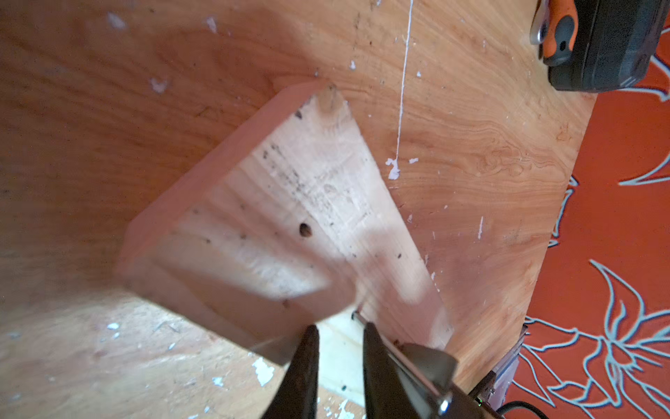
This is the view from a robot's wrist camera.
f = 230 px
| in-hand camera vertical offset from the tool axis to the black tool case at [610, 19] (millimetres; use signs: + is up) | 135 |
| lens-to-black tool case distance (millimetres) | 228 |
| the wood block vertical misalignment, end effector frame (millimetres; positive means up) | 43 |
